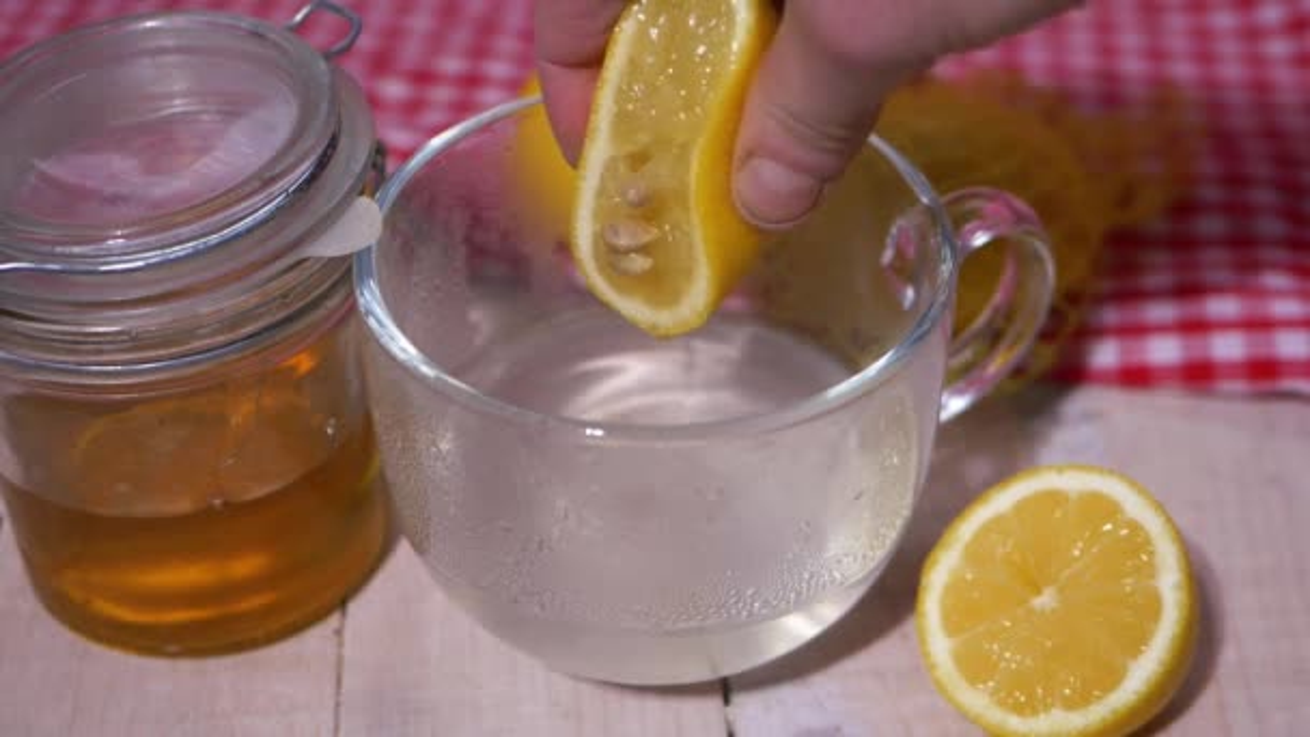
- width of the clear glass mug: 12.0 cm
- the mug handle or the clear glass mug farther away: The mug handle
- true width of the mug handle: 2.1 cm
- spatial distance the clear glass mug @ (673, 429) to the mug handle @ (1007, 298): 11.7 cm
